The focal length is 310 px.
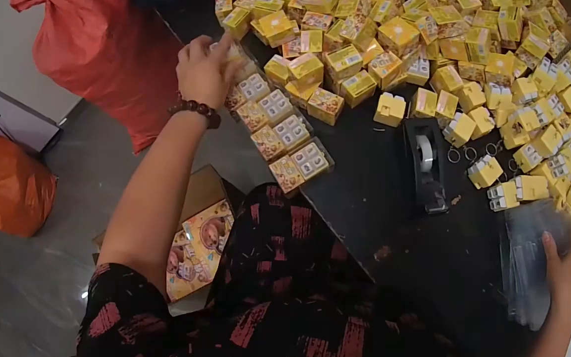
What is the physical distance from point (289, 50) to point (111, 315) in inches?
18.17

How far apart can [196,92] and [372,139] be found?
0.957 feet

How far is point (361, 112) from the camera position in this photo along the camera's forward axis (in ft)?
1.678

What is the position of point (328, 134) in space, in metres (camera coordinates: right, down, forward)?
(0.072, -0.076, 0.515)

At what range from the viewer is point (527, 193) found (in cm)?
40.3

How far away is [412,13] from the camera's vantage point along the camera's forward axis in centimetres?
41.1

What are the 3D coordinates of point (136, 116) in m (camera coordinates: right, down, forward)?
(-0.569, -0.242, 1.052)

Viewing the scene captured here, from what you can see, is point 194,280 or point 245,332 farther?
point 194,280

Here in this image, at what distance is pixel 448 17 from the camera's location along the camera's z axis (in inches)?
15.45

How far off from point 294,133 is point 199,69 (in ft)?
0.570

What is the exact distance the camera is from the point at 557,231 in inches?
13.51

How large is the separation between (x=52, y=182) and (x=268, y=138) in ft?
4.760

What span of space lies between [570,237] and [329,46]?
1.683 ft

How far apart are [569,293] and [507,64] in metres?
0.373

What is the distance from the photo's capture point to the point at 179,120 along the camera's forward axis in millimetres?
391

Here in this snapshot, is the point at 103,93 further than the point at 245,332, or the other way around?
the point at 103,93

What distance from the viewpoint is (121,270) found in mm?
281

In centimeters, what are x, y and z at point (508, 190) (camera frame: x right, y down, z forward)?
(36.7, 1.4, 40.9)

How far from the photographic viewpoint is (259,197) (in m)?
0.568

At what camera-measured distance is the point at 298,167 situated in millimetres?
452
